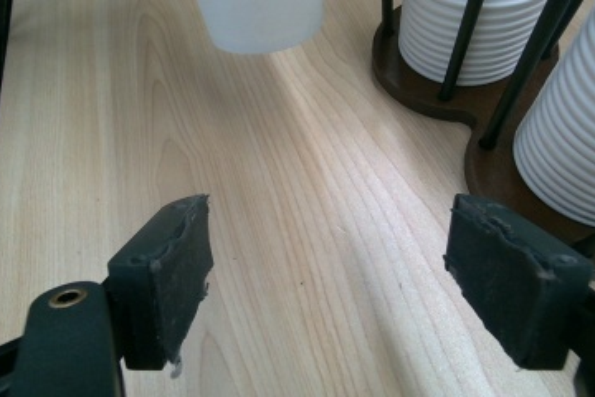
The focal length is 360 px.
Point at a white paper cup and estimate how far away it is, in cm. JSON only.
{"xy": [255, 27], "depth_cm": 15.1}
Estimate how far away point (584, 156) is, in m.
0.137
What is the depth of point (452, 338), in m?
0.155
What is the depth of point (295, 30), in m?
0.156
